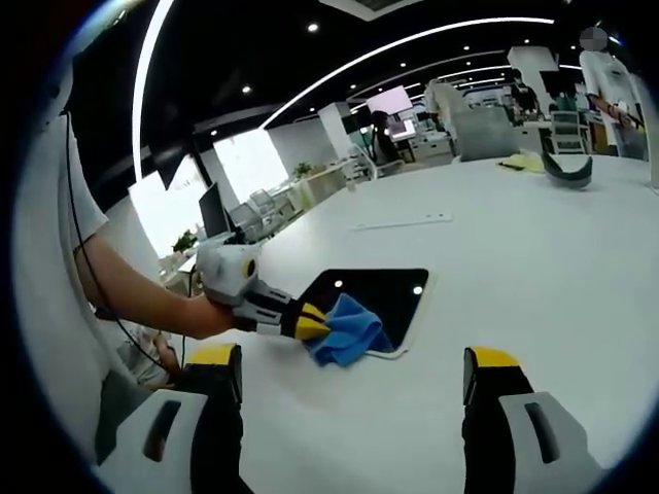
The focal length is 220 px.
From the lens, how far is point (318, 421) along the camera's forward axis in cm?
17.5

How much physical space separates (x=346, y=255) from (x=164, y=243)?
441.3 cm

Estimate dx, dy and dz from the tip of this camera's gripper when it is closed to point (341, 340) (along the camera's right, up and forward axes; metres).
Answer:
(-0.014, -0.053, 0.122)

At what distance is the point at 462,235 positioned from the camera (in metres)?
0.366

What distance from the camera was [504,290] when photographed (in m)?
0.219

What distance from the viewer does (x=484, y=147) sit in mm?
1163

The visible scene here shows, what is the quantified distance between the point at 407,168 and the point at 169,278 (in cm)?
278.8

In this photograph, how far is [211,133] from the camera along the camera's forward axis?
374.2 cm

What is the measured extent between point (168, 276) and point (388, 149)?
9.393ft

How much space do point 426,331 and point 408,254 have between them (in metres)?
0.183

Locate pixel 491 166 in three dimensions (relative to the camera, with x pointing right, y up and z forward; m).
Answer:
(0.576, 0.330, 0.651)

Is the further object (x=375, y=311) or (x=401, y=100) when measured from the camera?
(x=401, y=100)

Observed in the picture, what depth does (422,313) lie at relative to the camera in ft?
0.840

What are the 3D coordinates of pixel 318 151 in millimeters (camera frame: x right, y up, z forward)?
(-710, 2871, 5791)

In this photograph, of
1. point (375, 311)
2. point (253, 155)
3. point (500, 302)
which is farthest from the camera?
point (253, 155)

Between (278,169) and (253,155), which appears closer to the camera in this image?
(253,155)

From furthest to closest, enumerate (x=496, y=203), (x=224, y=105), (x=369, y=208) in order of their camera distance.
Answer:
1. (x=224, y=105)
2. (x=369, y=208)
3. (x=496, y=203)

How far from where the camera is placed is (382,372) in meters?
0.207

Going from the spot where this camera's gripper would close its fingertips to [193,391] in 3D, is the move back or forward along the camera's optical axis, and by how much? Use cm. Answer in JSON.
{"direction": "back", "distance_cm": 7.1}

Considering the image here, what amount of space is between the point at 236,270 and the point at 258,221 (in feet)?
11.374

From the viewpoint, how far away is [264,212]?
3883 millimetres

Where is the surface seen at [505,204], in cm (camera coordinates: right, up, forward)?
(37.0, 10.7, 38.8)

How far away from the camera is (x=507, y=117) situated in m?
0.985

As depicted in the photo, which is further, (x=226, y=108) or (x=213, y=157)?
(x=213, y=157)

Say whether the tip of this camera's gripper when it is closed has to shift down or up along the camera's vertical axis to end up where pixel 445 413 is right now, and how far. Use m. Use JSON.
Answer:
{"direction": "down", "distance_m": 0.089}

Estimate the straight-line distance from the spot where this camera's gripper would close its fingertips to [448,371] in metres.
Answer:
0.122

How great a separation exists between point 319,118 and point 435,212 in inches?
261.76
